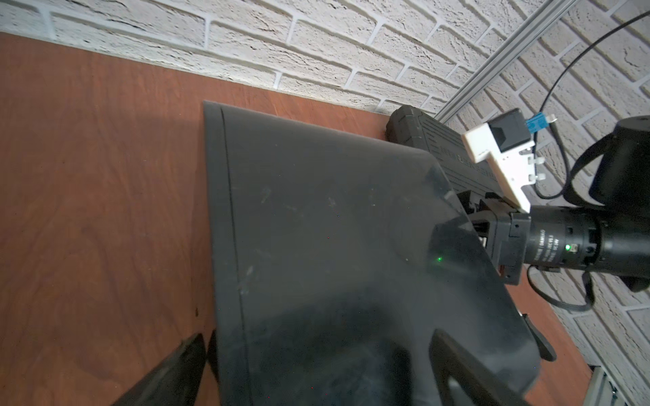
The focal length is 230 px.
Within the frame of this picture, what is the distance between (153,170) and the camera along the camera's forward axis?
0.27 m

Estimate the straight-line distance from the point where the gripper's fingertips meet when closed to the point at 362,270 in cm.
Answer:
3.3

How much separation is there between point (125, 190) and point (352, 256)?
26.9cm

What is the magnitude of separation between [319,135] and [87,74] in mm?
346

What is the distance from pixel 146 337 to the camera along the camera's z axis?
7.89 inches

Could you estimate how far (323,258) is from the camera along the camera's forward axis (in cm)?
10.2

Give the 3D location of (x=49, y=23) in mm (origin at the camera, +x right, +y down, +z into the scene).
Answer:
(-349, -226, 295)

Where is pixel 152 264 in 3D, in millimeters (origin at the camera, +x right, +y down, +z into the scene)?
(-167, 51, 228)

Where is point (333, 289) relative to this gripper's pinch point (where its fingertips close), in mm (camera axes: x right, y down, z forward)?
(6, -19, 0)

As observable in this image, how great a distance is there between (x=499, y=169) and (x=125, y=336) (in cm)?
38.4

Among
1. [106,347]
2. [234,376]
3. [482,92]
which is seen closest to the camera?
[234,376]

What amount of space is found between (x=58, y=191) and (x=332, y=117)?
42.6cm

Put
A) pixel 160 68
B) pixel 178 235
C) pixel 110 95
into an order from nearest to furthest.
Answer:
pixel 178 235, pixel 110 95, pixel 160 68

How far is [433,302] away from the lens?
11.7cm

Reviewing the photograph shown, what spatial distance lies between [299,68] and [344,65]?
101 millimetres

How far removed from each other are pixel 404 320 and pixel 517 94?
784 millimetres

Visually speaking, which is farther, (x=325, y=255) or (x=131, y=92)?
(x=131, y=92)

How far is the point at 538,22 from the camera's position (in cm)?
55.1

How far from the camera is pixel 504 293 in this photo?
5.97 inches

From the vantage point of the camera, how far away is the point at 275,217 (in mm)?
102

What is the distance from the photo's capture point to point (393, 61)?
52.6cm

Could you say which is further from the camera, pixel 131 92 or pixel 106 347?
pixel 131 92

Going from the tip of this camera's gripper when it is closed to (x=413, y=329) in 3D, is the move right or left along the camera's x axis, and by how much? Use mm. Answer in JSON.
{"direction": "right", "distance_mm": 42}

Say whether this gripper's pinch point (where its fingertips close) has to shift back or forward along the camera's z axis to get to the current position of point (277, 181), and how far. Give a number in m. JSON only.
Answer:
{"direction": "forward", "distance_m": 0.018}

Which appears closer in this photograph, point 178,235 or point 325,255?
point 325,255

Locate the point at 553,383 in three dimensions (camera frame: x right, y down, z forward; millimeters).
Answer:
(442, 307, 429)

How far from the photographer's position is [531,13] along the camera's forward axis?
54.8cm
